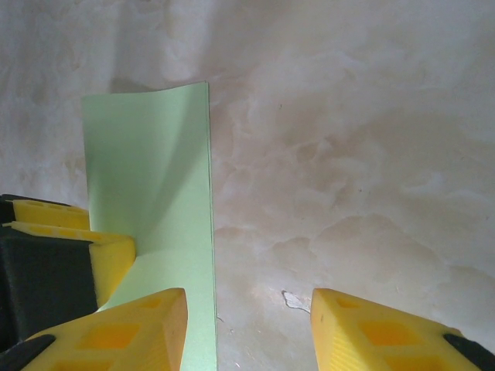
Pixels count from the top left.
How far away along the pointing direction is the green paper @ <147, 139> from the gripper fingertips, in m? 0.112 meters from the fingertips.
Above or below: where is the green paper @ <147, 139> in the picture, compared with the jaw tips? The green paper @ <147, 139> appears above the jaw tips in the picture.
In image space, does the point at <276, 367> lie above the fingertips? No.
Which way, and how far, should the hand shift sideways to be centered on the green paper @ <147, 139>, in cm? Something like 6.2 centimeters to the left.
